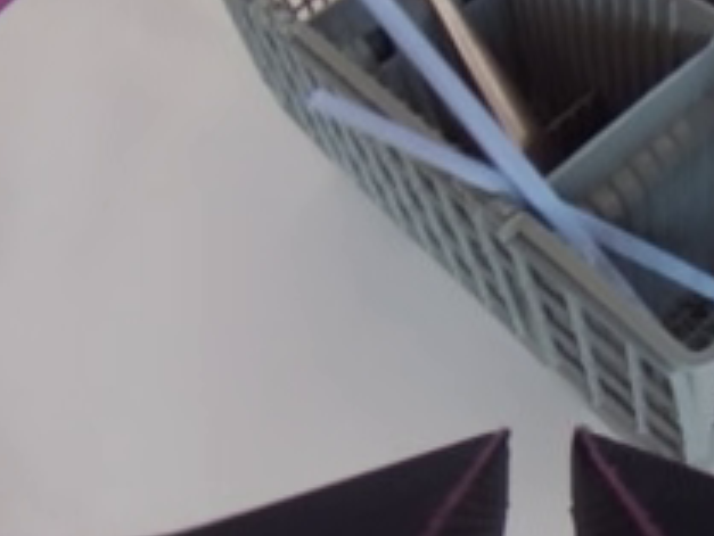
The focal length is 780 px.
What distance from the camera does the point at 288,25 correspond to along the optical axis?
0.755ft

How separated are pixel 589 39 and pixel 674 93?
5.6 centimetres

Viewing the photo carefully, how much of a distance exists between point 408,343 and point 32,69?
0.361 meters

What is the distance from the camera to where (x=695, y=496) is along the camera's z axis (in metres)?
0.067

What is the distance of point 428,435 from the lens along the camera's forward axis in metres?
0.267

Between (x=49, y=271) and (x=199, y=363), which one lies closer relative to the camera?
(x=199, y=363)

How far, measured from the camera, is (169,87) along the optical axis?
1.381 ft

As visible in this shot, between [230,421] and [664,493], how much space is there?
246mm

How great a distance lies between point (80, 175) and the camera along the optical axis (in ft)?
1.347

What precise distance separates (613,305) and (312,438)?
156 millimetres

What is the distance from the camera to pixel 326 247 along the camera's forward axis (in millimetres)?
323

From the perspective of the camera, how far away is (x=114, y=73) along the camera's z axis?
1.478 ft

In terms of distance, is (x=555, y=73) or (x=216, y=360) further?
(x=216, y=360)

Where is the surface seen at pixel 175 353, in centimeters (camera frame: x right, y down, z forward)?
(-7.8, 3.6, 32.5)

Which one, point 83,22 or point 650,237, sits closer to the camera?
point 650,237

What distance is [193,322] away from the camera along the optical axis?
33.0cm

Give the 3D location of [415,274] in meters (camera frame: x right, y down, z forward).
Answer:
(0.022, 0.003, 0.301)

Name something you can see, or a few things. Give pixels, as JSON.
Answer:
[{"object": "basket", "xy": [650, 319]}]
